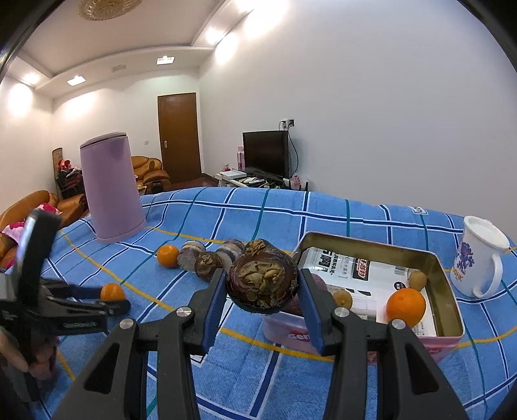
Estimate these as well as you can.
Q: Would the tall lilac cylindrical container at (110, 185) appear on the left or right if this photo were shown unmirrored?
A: left
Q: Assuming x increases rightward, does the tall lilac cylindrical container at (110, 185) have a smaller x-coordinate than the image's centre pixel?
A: yes
